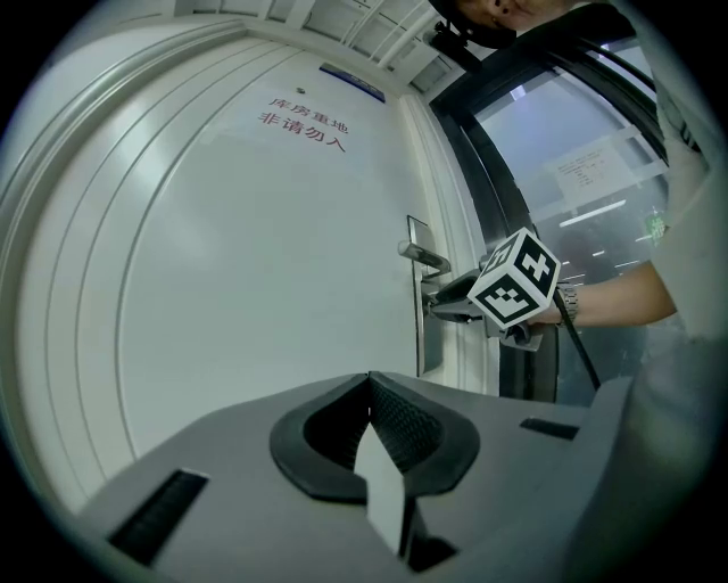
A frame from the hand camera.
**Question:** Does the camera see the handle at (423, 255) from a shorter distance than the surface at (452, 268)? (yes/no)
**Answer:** Yes

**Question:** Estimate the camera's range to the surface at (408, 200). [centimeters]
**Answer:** 37.3 centimeters.

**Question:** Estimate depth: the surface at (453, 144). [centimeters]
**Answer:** The depth is 68.4 centimeters.

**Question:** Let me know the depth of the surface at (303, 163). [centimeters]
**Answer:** About 24.2 centimeters from the camera.

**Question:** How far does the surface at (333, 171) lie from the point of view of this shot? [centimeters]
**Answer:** 27.3 centimeters, roughly.

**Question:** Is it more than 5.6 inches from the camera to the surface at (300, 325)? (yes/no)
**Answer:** Yes

